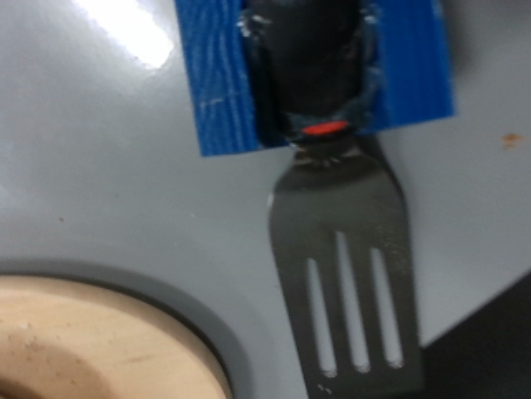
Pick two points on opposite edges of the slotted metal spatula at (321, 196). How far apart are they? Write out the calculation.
True size ~ 3.7 cm
Edge pixels: (273, 203), (396, 187)
Size in the image = sqrt((396 - 273)**2 + (203 - 187)**2) = 124 px
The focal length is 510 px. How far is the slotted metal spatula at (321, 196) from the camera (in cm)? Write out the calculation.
Distance from the camera = focal length * true size / size in the image = 510 * 3.7 / 124 = 15.2 cm
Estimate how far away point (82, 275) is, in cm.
16.9
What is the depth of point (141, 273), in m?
0.169
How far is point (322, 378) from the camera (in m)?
0.183
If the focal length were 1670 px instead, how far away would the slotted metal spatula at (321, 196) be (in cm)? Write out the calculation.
Distance from the camera = focal length * true size / size in the image = 1670 * 3.7 / 124 = 49.8 cm
